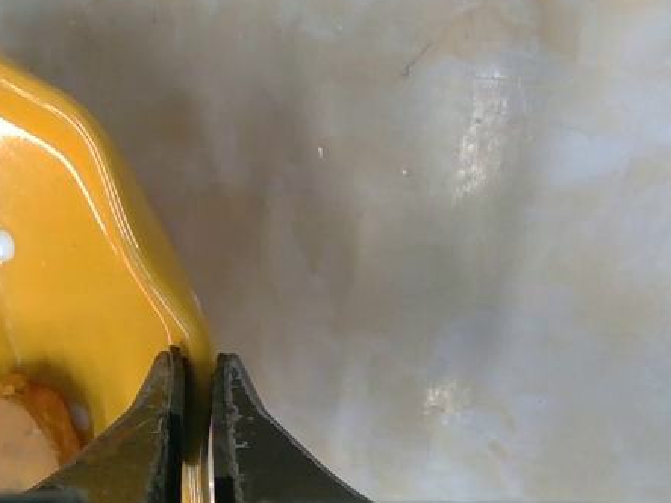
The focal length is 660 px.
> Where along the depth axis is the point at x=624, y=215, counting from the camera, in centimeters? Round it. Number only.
15
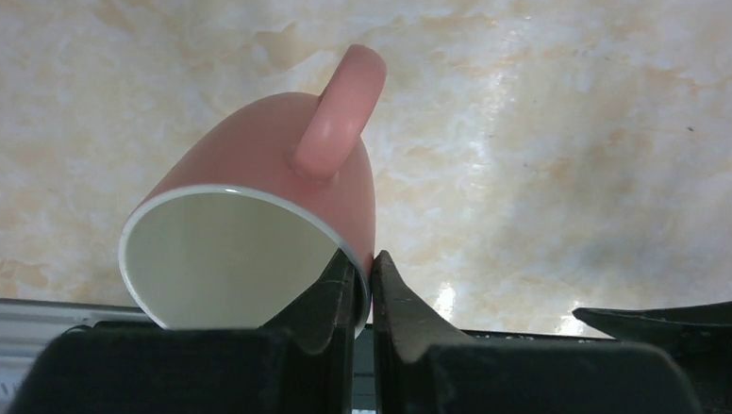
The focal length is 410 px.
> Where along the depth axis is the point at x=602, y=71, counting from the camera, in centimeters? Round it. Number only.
30
